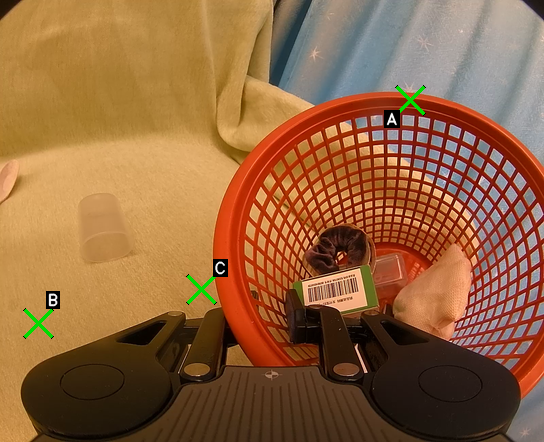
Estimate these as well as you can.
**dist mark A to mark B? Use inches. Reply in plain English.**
13.2 inches or so.

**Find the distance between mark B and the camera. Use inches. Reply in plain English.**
6.0 inches, roughly.

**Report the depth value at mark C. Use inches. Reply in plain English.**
Its depth is about 9.8 inches.

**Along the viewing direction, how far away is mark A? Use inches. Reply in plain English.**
5.4 inches, roughly.

